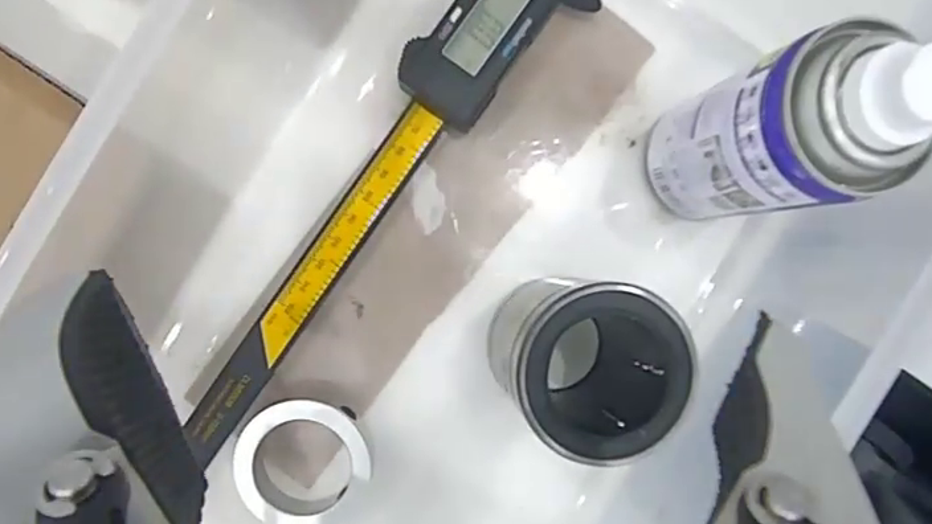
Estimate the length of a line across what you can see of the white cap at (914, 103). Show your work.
Real size ≈ 2.3 cm
Opposite edges: (885, 45), (930, 136)
Size in pixels = √((930 − 885)² + (136 − 45)²) = 102 px
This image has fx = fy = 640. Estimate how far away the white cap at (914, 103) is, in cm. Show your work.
Distance from the camera = focal length × real size / size in pixels = 640 × 2.3 / 102 = 14.4 cm
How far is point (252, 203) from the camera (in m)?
0.238
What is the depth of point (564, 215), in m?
0.243
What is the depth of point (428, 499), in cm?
24.6
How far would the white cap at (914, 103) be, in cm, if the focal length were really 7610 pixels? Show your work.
Distance from the camera = focal length × real size / size in pixels = 7610 × 2.3 / 102 = 171.6 cm
